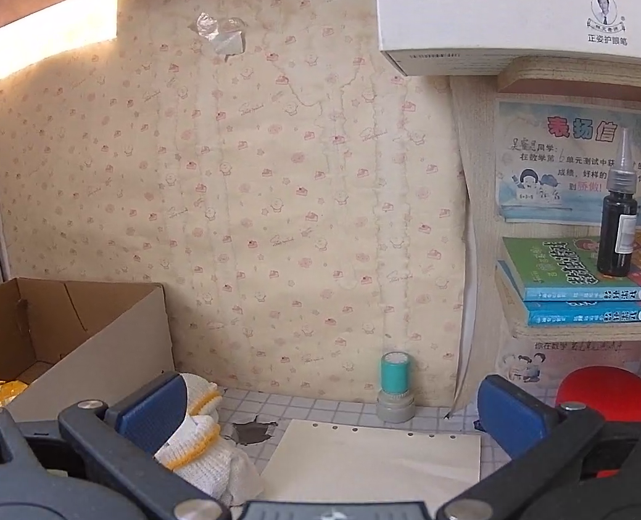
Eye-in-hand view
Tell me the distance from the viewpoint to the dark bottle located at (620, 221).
The dark bottle located at (620, 221) sits about 24 cm away.

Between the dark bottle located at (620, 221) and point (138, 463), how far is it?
approx 28 cm

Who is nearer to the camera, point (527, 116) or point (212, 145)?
Point (527, 116), it seems.

